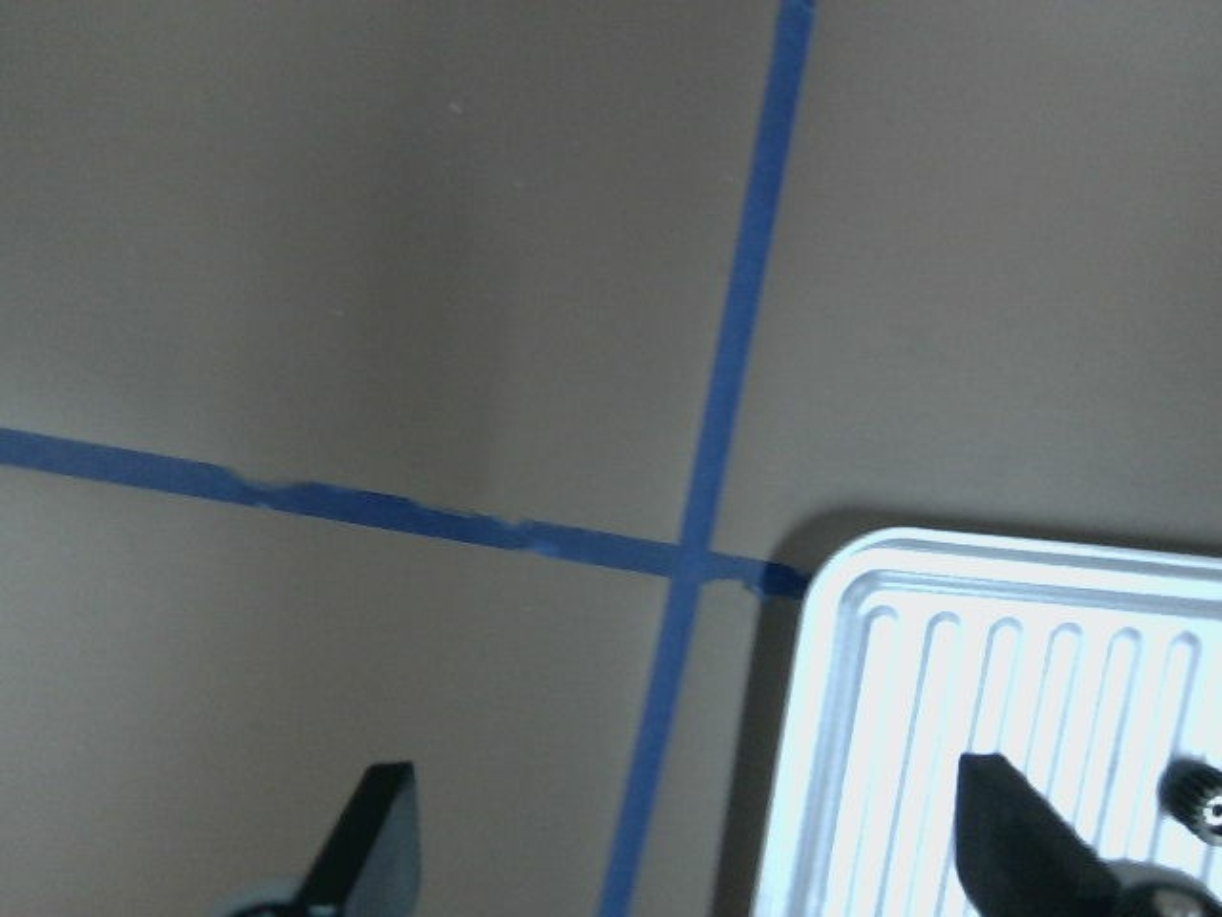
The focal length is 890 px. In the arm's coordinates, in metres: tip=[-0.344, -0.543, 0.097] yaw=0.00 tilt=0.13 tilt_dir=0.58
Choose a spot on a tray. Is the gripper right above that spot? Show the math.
Tray: at (917, 726)
Where the gripper would land: (618, 636)
Error right in the image ≈ 0.093 m
Error up in the image ≈ -0.033 m
Image right, in the arm's axes = (cos(yaw), sin(yaw)) = (cos(0.00), sin(0.00)) = (1.000, 0.000)
Image up, in the arm's axes = (-sin(yaw), cos(yaw)) = (0.000, 1.000)
Move = error right × image right + error up × image up = 0.093 × (1.000, 0.000) + (-0.033) × (0.000, 1.000) = (0.093, -0.033) m
New position = tip + move = (-0.344, -0.543) + (0.093, -0.033) = (-0.251, -0.576) m
Distance to move = √(0.093² + (-0.033)²) = 0.099 m
Lined up (within 0.02 m)? 0.099 ≥ 0.02, so no
